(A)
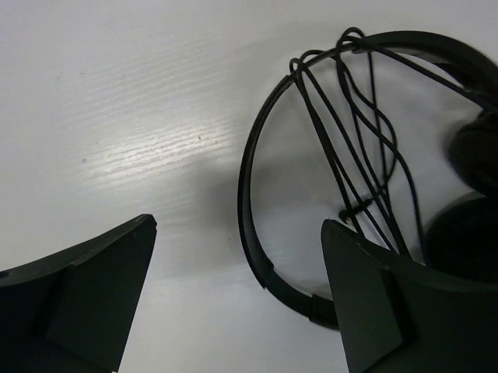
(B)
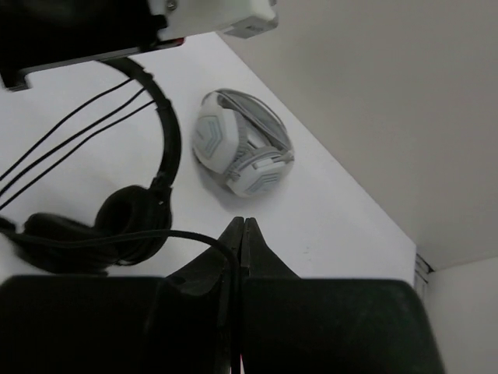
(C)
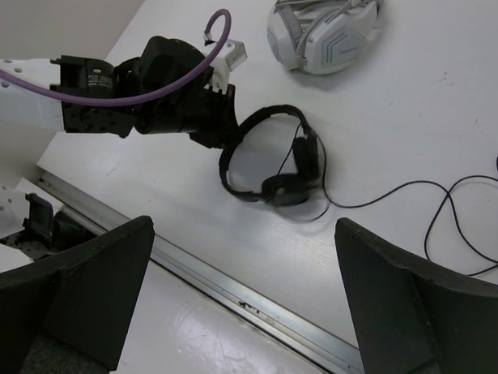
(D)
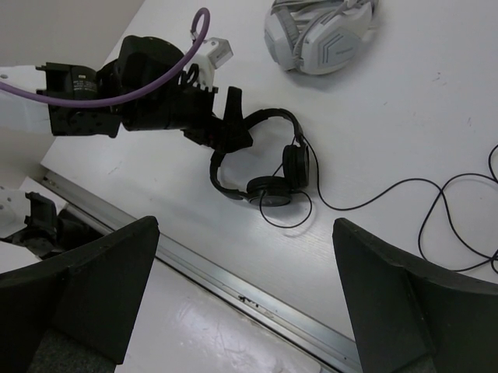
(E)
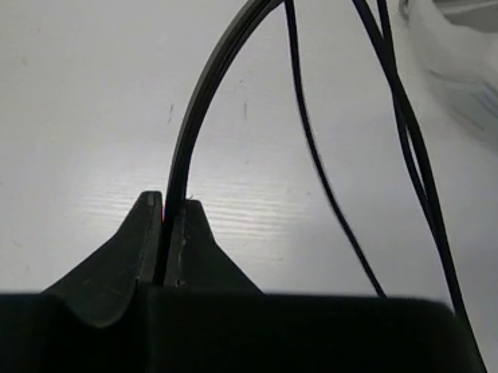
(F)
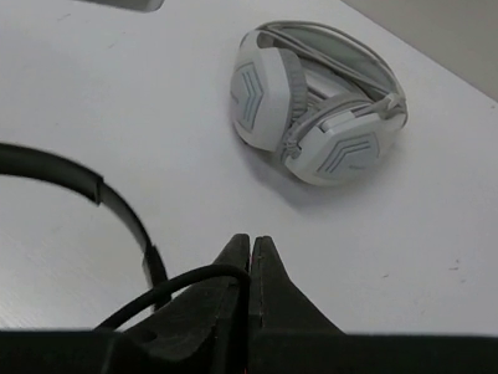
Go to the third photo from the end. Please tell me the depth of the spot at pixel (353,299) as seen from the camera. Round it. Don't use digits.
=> Twelve centimetres
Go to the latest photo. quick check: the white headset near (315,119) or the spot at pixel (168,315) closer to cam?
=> The spot at pixel (168,315)
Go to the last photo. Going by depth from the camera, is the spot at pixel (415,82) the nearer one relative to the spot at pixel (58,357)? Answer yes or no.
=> No
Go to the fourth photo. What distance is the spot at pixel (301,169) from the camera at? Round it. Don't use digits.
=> Forty-four centimetres
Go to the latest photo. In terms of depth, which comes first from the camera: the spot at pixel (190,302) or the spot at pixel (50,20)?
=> The spot at pixel (190,302)
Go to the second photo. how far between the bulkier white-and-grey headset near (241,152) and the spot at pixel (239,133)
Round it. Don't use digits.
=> Three centimetres
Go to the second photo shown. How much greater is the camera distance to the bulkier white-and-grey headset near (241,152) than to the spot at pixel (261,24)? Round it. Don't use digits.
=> Twenty-eight centimetres
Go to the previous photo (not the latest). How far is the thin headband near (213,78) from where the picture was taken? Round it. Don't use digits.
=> Twelve centimetres
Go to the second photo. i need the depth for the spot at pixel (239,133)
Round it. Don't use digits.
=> Forty-five centimetres
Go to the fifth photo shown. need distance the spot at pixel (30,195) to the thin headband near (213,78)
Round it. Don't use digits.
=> Thirty-eight centimetres
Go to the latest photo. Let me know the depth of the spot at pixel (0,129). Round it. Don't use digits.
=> Forty-five centimetres
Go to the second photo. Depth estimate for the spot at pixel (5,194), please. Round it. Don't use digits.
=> Thirty-three centimetres
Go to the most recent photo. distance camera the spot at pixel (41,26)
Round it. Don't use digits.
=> Fifty-three centimetres
